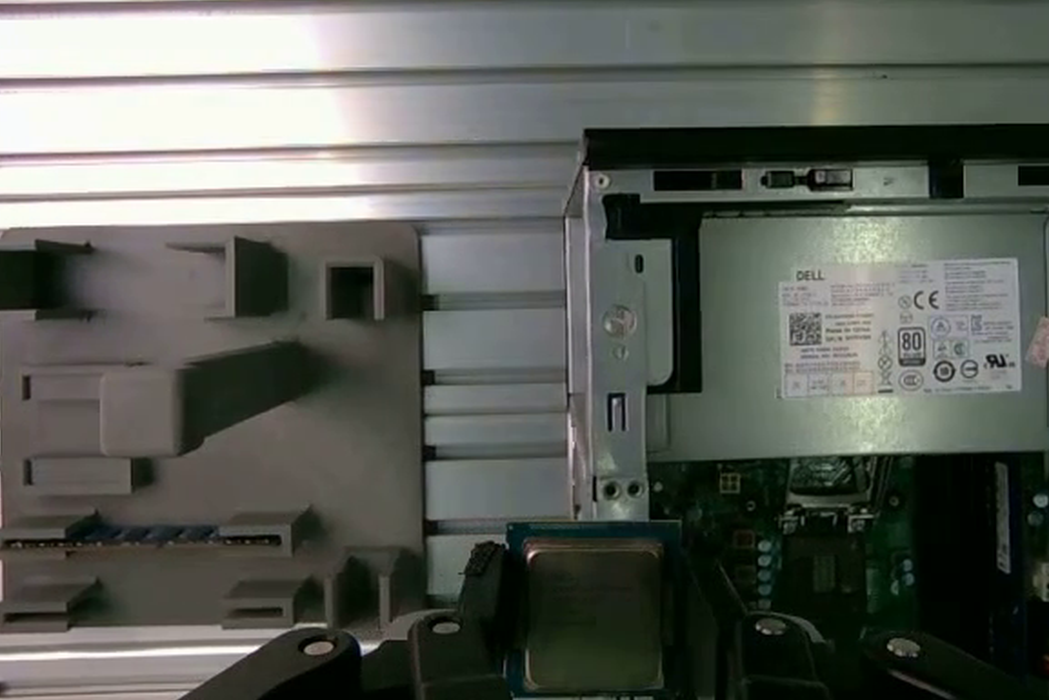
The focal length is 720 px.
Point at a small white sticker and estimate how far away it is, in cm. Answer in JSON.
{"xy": [869, 328], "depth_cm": 22.7}
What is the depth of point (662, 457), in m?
0.23
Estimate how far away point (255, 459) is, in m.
0.37
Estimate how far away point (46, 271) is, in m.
0.37
